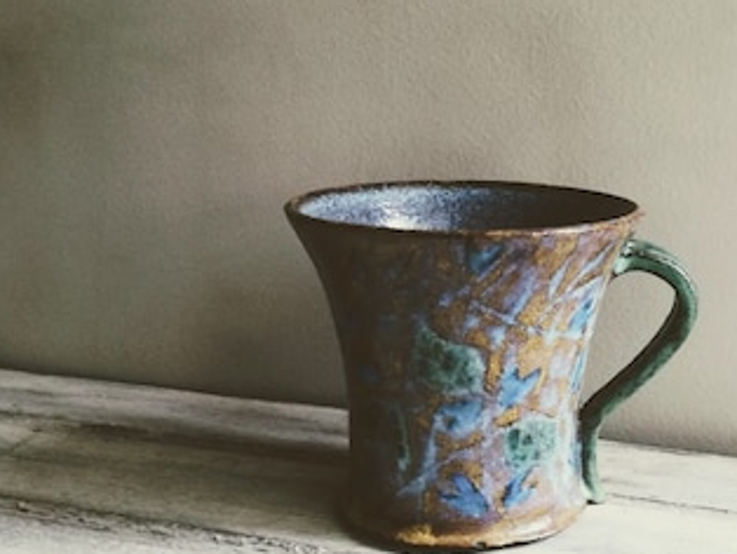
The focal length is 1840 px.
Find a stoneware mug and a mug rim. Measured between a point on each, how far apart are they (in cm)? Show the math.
Stoneware mug: pixel (475, 350), depth ≈ 47.8 cm
Mug rim: pixel (468, 231), depth ≈ 47.3 cm
Offset across the image ≈ 3.1 cm
Depth offset = 47.8 − 47.3 = 0.5 cm
Total distance = √(offset across the image² + depth offset²) = √(3.1² + 0.5²) = 3.1 cm
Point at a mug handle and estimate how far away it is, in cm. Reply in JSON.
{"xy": [644, 357], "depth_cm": 50.4}
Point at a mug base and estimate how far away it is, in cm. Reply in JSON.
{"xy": [451, 534], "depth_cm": 48.9}
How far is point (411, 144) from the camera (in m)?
0.578
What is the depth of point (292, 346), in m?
0.605
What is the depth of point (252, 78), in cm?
59.3
